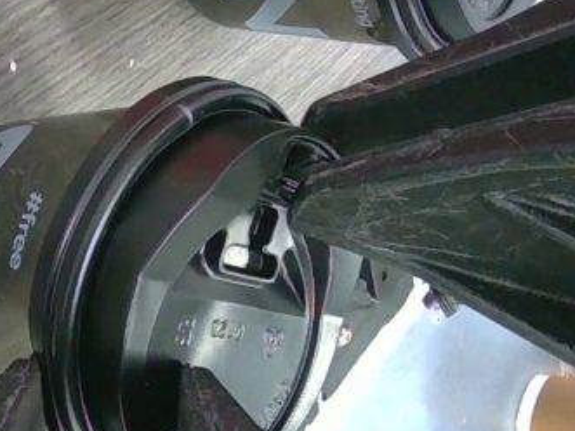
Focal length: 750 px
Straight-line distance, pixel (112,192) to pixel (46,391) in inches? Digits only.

1.5

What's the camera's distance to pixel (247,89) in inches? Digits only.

5.9

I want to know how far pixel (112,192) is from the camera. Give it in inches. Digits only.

5.0

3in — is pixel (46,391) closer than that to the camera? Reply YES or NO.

NO

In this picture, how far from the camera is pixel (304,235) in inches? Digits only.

6.5

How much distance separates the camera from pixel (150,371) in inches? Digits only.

5.2

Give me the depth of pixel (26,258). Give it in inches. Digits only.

5.3

